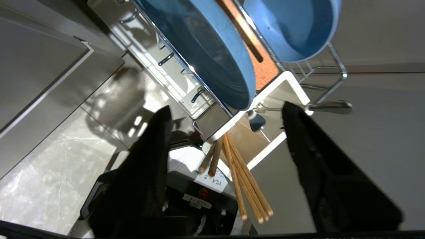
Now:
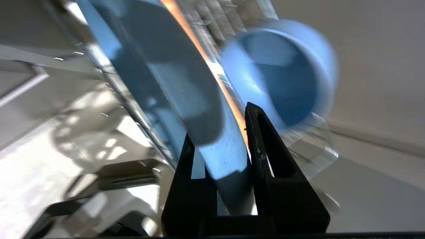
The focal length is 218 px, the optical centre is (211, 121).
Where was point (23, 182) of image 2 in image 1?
[68, 165]
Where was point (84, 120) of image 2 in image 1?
[110, 103]
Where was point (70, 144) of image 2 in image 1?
[102, 127]
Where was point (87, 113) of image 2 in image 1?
[112, 96]
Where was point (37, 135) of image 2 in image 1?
[72, 122]
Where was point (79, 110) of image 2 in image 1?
[104, 94]
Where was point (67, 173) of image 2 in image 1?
[104, 153]
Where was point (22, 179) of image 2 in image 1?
[66, 162]
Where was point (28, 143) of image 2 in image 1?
[66, 130]
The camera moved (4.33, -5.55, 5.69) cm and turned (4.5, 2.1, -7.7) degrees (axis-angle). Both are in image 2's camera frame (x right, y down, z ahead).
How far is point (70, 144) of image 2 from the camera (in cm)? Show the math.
In image 1: (102, 127)
Lens distortion: small
Without the rotation = (102, 127) rotated by (-4.5, -2.1, 7.7) degrees = (91, 129)
Shift in x = 91 - 70 = 21 px
Pixels from centre = 91 - 211 = -120 px
Depth = (focal length * move right - pixels from centre * move ahead) / shift = (218 * 4.33 - (-120) * 5.69) / 21 = (943.94 - (-682.8)) / 21 = 1626.74 / 21 = 77.5 cm
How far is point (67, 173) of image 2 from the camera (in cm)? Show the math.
In image 1: (104, 153)
Lens distortion: small
Without the rotation = (104, 153) rotated by (-4.5, -2.1, 7.7) degrees = (88, 156)
Shift in x = 88 - 67 = 21 px
Pixels from centre = 88 - 211 = -123 px
Depth = (focal length * move right - pixels from centre * move ahead) / shift = (218 * 4.33 - (-123) * 5.69) / 21 = (943.94 - (-699.87)) / 21 = 1643.81 / 21 = 78.3 cm
